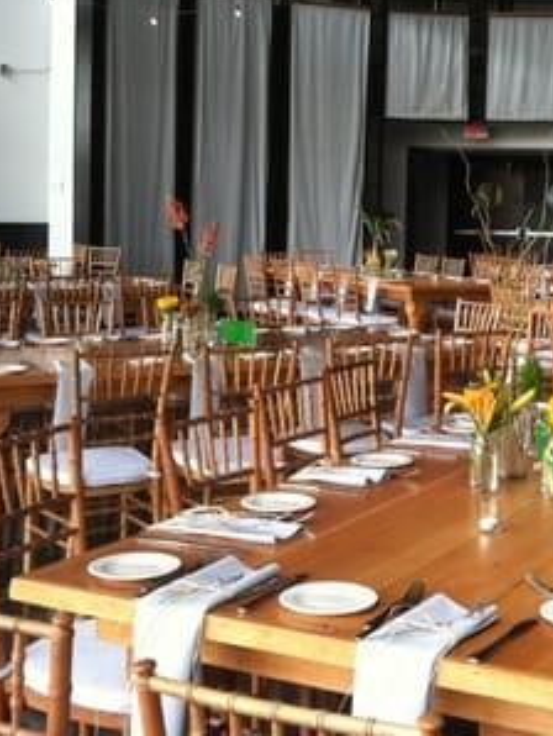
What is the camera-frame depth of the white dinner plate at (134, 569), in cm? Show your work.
Edges: (86, 567), (181, 567)
Actual size across the view ≈ 17.5 cm
Apparent size = 181 - 86 = 95 px
Focal length ≈ 1120 px
Distance = focal length · actual size / apparent size = 1120 · 17.5 / 95 = 206.3 cm
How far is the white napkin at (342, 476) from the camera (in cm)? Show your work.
Edges: (293, 473), (384, 479)
Actual size across the view ≈ 22.2 cm
Apparent size = √((384 - 293)² + (479 - 473)²) = 91 px
Distance = focal length · actual size / apparent size = 1120 · 22.2 / 91 = 273.2 cm
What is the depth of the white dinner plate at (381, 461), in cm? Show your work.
Edges: (349, 460), (413, 459)
Actual size across the view ≈ 16.8 cm
Apparent size = √((413 - 349)² + (460 - 459)²) = 64 px
Distance = focal length · actual size / apparent size = 1120 · 16.8 / 64 = 294.0 cm
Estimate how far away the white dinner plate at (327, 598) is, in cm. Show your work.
Edges: (276, 599), (379, 599)
Actual size across the view ≈ 17.4 cm
Apparent size = 379 - 276 = 103 px
Distance = focal length · actual size / apparent size = 1120 · 17.4 / 103 = 189.2 cm
